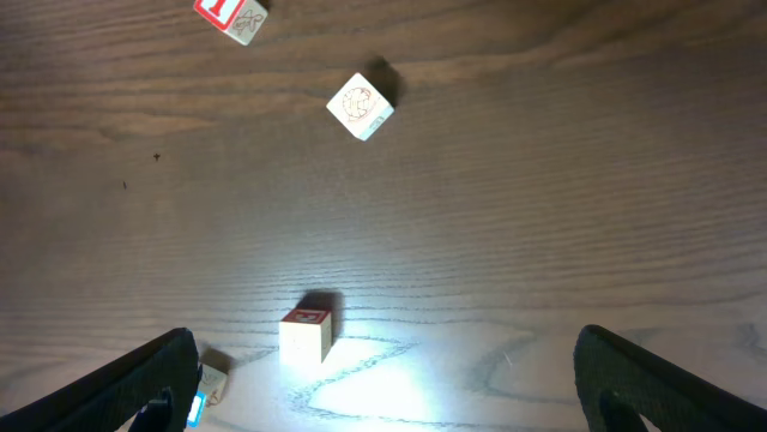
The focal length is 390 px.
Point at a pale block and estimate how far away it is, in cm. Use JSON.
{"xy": [361, 108], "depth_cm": 24.8}
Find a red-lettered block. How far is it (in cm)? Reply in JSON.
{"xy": [235, 17], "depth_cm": 25.8}
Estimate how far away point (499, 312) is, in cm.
27.4
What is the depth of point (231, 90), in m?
0.292
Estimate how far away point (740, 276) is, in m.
0.248
